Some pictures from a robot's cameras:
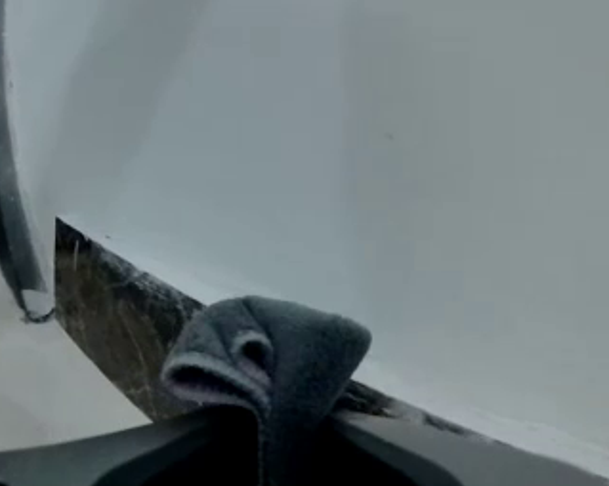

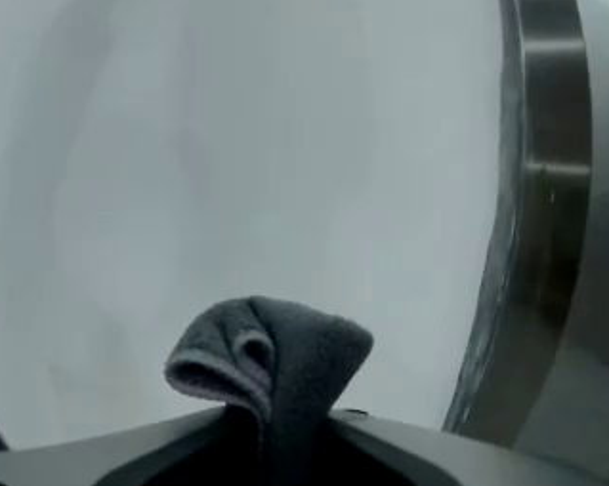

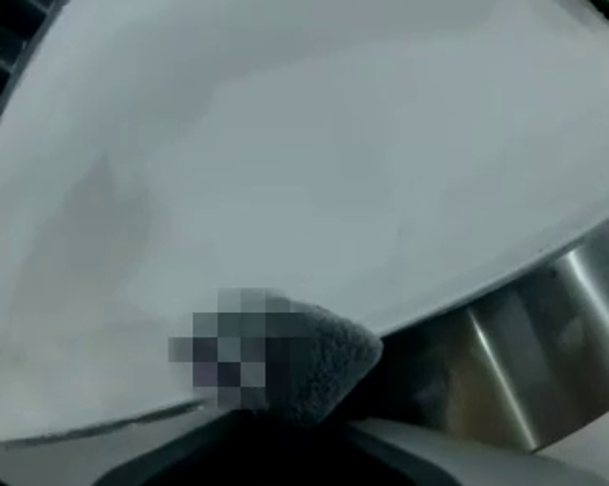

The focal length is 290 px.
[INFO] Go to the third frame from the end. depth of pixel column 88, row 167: 217 millimetres
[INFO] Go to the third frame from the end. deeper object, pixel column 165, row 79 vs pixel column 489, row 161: pixel column 165, row 79
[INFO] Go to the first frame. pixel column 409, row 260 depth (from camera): 123 millimetres
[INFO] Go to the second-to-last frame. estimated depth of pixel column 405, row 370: 261 millimetres
